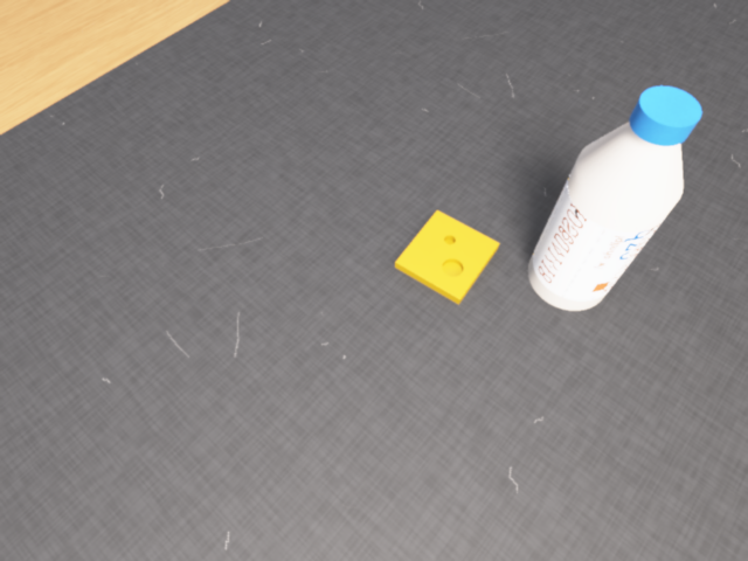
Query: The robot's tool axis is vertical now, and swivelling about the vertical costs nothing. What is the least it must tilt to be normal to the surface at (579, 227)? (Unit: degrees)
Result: approximately 90°
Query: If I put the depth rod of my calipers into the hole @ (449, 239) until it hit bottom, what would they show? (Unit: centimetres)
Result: approximately 0.6cm
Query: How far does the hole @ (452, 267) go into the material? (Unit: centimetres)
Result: approximately 0.5cm
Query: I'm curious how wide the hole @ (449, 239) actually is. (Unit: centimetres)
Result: approximately 0.9cm
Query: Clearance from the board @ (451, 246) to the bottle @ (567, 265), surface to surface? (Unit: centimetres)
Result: approximately 2.6cm
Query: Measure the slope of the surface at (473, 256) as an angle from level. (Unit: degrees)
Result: approximately 0°
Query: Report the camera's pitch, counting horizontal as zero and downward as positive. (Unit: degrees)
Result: approximately 59°
